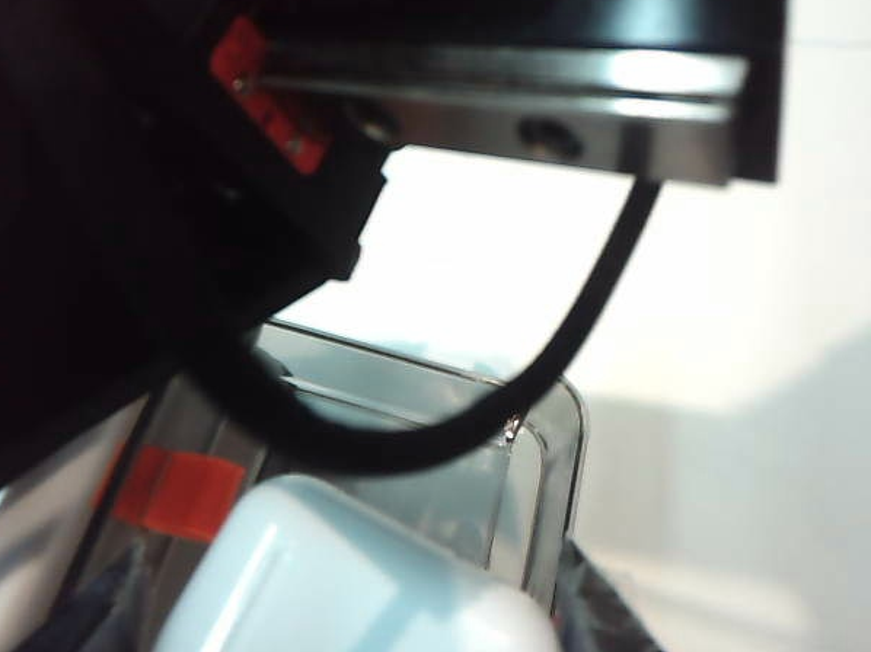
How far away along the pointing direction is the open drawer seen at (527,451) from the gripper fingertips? 0.142 metres along the approach axis.
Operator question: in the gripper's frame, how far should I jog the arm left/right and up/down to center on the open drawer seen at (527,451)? The sideways and vertical offset from the gripper's axis to the open drawer seen at (527,451) is 0.053 metres to the right and 0.103 metres down.
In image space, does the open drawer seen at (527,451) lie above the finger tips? Yes.
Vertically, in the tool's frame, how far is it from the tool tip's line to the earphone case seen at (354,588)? Offset is 0.010 metres down.
